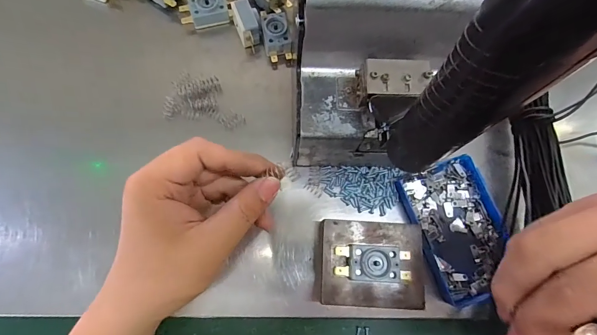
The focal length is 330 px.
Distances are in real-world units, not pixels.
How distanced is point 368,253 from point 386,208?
0.197 feet

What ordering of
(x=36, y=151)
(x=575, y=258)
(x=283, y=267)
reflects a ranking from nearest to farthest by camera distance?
1. (x=575, y=258)
2. (x=283, y=267)
3. (x=36, y=151)

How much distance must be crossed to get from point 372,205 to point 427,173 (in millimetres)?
58

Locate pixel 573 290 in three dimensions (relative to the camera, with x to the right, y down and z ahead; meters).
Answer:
(0.123, 0.055, 0.151)

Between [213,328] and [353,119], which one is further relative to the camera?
[213,328]

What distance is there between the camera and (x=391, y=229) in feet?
0.877

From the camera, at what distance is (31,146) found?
1.060 metres

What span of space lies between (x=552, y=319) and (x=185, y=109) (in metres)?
0.298

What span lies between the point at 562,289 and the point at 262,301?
200 mm

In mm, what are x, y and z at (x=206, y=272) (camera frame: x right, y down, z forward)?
(-55, 63, 198)

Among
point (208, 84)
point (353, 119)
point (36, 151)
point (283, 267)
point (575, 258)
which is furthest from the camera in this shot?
point (36, 151)

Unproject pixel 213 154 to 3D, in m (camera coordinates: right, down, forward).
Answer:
(-0.052, -0.008, 0.200)

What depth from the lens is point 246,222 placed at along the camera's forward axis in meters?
0.204

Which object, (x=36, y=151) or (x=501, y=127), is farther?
(x=36, y=151)

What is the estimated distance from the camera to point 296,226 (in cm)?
28.8

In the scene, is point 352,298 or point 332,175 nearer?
point 352,298

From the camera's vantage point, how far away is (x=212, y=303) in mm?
270

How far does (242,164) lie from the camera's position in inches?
8.17

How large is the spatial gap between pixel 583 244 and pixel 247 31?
0.295 metres

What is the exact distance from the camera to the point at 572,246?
15.6 centimetres

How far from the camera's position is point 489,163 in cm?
33.2

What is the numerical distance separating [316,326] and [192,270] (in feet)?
0.474

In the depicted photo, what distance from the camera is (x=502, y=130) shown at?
32.5cm
